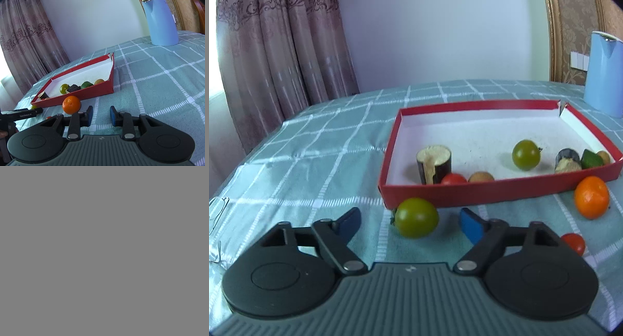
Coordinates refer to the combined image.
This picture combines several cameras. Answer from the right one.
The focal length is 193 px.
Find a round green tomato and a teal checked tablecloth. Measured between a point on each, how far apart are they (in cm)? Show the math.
Round green tomato: pixel (417, 217), depth ≈ 14.1 cm
Teal checked tablecloth: pixel (312, 144), depth ≈ 33.4 cm
Gap across the image ≈ 20.7 cm
Depth gap = 33.4 − 14.1 = 19.3 cm
Total distance = √(gap across the image² + depth gap²) = √(20.7² + 19.3²) = 28.3 cm
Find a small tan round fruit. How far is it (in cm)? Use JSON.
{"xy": [481, 177], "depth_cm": 16.7}
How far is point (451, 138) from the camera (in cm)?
27.3
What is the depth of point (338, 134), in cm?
35.1
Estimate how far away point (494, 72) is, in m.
0.940
